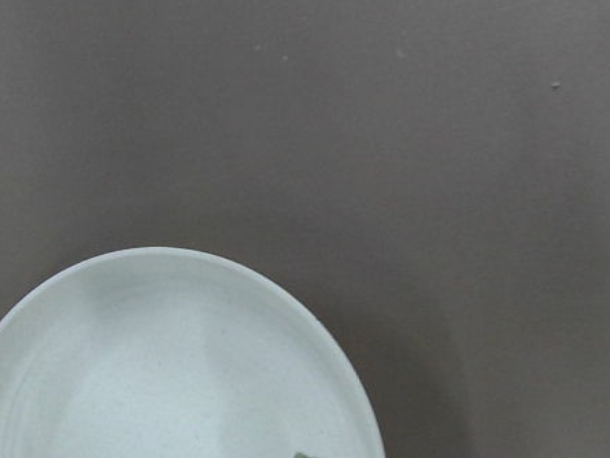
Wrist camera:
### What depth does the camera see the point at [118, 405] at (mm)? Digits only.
296

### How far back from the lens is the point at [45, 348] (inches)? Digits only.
11.7

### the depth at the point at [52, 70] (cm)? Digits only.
33.1

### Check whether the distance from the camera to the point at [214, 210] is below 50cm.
Yes.

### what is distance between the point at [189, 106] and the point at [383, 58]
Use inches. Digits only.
3.7

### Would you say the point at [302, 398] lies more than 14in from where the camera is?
No.

